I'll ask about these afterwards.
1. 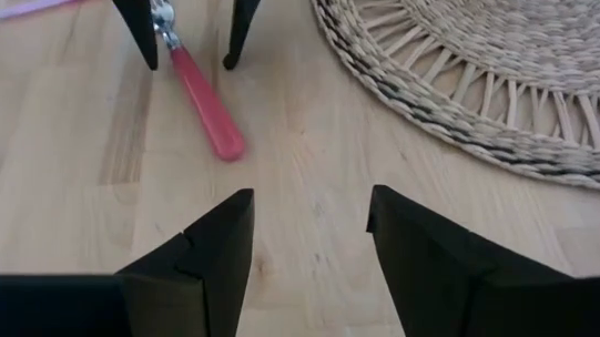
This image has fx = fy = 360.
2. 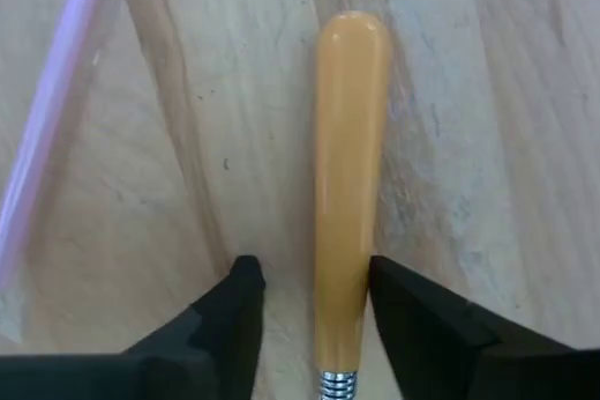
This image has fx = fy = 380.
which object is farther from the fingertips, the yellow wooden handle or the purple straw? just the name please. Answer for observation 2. the purple straw
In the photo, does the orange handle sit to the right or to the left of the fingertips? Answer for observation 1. left
